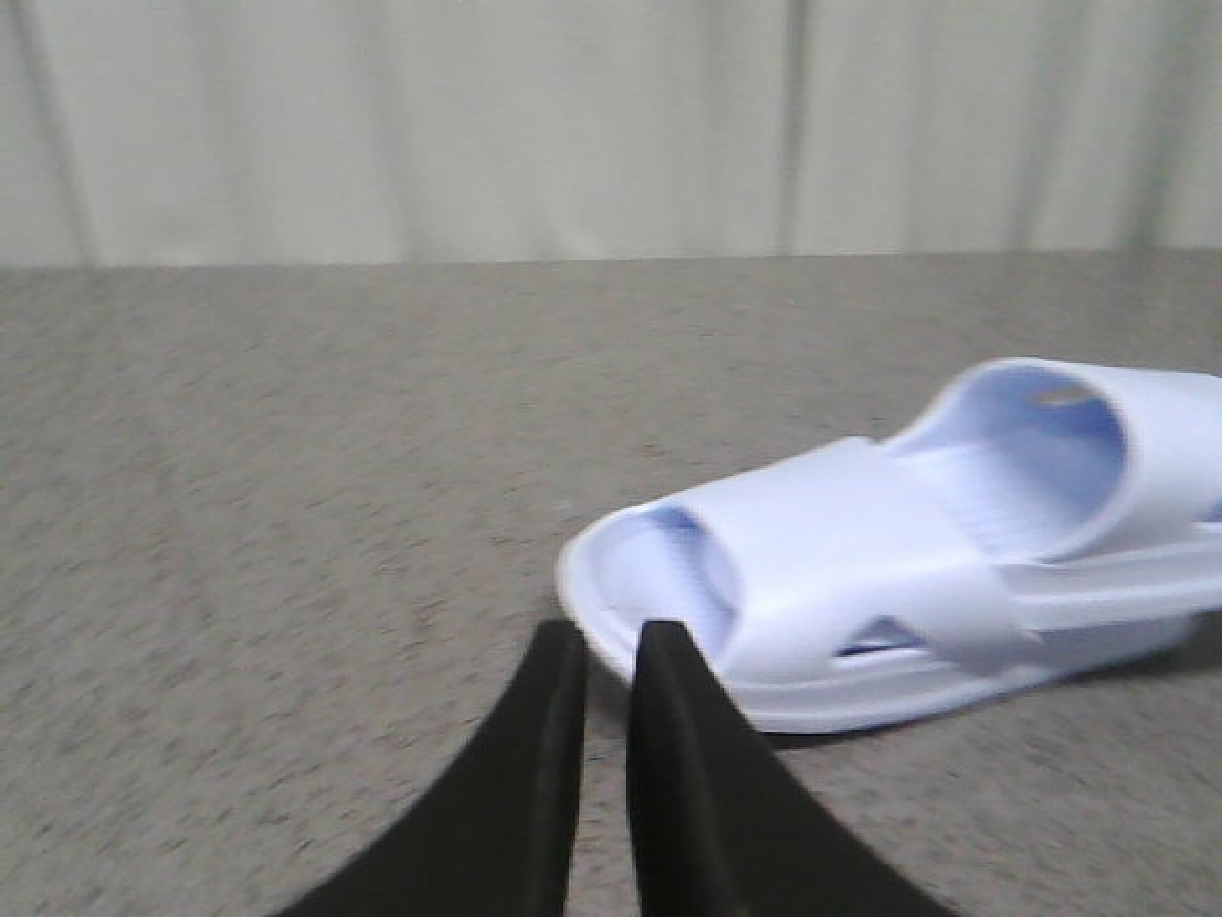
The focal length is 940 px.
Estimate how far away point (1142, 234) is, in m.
0.713
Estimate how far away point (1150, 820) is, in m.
0.278
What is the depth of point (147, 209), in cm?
55.1
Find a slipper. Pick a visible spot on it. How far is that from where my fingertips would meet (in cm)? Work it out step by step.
Where the fingertips would meet: pixel (609, 688), depth ≈ 11.6 cm
Slipper: pixel (940, 562), depth ≈ 28.1 cm
Ahead = object depth − fingertip depth = 28.1 − 11.6 = 16.5 cm
Right of the fingertips ≈ 9.8 cm
Down from the fingertips ≈ 0.9 cm
Straight-line distance = √(ahead² + right² + down²) = √(16.5² + 9.8² + 0.9²) = 19.2 cm
